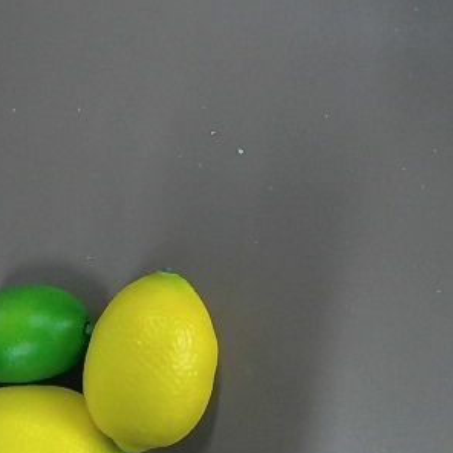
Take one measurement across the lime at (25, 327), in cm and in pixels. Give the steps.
Physical size ≈ 5.1 cm
Edge pixels: (25, 285), (25, 381)
Size in the image = 381 - 285 = 96 px
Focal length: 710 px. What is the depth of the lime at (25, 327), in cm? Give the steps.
Distance = focal length · physical size / size in the image = 710 · 5.1 / 96 = 37.7 cm
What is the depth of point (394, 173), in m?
0.385
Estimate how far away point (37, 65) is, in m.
0.425
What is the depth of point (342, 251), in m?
0.387
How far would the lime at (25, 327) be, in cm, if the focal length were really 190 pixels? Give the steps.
Distance = focal length · physical size / size in the image = 190 · 5.1 / 96 = 10.1 cm
